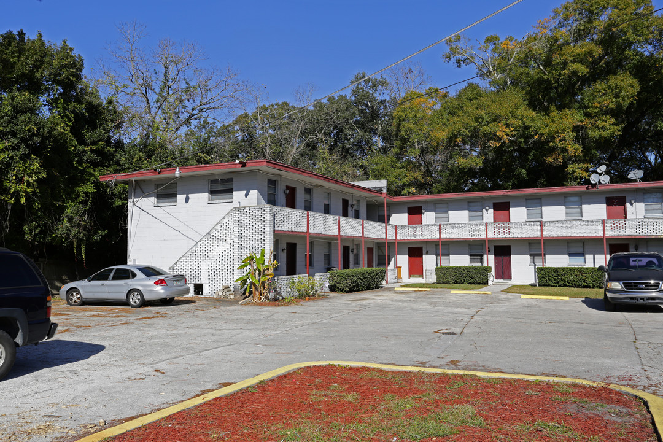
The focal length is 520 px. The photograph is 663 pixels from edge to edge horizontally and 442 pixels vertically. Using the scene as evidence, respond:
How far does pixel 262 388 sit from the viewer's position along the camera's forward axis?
6.57m

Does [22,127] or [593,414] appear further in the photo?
[22,127]

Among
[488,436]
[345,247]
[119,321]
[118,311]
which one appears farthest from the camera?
[345,247]

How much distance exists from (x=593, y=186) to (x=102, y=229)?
1124 inches

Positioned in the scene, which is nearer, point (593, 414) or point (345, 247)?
point (593, 414)

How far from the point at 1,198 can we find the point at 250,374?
18.4 metres

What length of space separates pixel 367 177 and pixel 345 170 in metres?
3.36

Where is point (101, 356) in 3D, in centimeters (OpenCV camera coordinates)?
(-408, 241, 918)

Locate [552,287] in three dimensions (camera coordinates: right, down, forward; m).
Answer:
(11.89, 3.58, 27.81)

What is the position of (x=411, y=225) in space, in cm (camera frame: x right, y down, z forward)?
(559, 32, 3609)

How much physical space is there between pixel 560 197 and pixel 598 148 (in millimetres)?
8112

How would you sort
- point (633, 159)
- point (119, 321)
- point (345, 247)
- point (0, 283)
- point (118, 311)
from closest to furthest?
point (0, 283) < point (119, 321) < point (118, 311) < point (345, 247) < point (633, 159)

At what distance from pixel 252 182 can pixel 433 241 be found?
55.0 ft

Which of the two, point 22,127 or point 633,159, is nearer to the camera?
point 22,127

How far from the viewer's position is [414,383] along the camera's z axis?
22.4 ft

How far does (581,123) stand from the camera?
3569cm

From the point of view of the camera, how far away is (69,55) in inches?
1019

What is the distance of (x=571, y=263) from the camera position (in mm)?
32812

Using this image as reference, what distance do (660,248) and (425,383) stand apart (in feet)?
99.1

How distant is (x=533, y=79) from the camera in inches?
1513

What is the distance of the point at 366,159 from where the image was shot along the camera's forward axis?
54219mm

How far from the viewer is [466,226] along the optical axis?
34.2 meters

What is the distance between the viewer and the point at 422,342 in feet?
35.1
